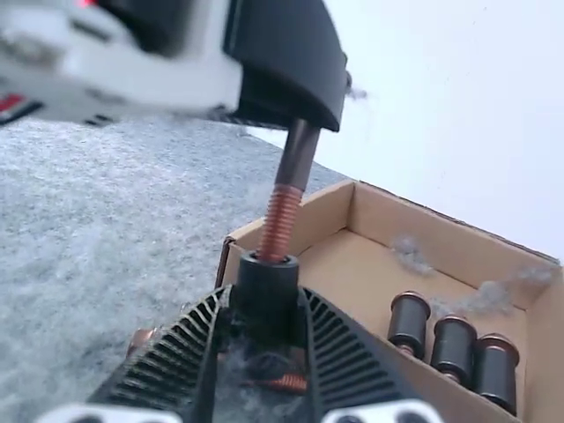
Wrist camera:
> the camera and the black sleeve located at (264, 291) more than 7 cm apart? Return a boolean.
true
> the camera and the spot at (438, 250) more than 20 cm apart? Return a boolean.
true
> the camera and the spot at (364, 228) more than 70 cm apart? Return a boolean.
false
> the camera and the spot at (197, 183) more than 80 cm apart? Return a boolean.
false
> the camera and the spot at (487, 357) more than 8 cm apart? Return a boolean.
true
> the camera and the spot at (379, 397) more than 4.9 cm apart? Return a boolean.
true
